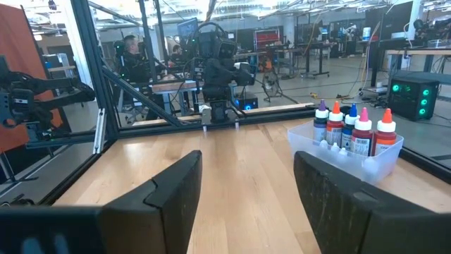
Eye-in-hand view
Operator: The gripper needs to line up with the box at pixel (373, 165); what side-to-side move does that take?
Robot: Right 239 millimetres.
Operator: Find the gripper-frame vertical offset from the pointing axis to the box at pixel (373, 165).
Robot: Down 139 millimetres.
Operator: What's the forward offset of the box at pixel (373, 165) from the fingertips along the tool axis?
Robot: 234 millimetres.
